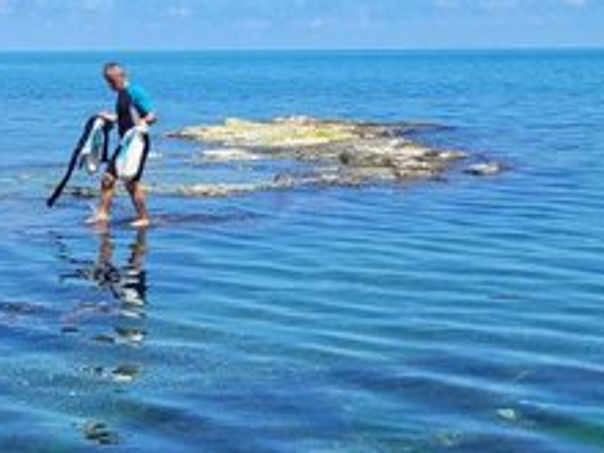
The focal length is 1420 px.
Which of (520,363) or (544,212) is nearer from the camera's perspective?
(520,363)

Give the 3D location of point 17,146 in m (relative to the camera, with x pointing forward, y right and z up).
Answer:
(49.08, -9.89, 2.80)

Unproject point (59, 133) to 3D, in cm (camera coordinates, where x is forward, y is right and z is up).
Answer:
(5754, -988, 383)

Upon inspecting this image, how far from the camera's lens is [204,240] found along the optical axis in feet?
76.9

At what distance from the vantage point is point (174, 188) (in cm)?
3168

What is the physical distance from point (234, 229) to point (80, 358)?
34.5 feet

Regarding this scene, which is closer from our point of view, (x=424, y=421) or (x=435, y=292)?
(x=424, y=421)

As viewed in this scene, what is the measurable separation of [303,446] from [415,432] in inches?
41.4

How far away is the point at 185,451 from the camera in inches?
440

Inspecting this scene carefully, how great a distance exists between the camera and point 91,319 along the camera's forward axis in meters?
16.5

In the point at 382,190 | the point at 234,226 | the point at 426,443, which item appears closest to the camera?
the point at 426,443

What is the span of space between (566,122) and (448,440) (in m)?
54.6

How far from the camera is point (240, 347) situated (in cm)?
1515

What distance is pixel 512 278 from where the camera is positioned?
1985 centimetres

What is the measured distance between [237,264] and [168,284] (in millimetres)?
1822

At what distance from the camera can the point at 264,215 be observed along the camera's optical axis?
26.8 metres

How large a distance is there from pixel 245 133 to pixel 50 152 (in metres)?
7.32

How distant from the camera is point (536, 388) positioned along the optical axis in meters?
13.5

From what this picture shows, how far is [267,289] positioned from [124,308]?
88.0 inches

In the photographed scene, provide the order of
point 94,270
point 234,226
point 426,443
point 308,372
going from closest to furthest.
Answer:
1. point 426,443
2. point 308,372
3. point 94,270
4. point 234,226

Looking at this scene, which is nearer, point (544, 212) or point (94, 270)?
point (94, 270)

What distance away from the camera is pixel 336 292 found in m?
18.5

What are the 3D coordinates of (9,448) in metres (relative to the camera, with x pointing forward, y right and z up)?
(11.04, -2.30, -1.76)
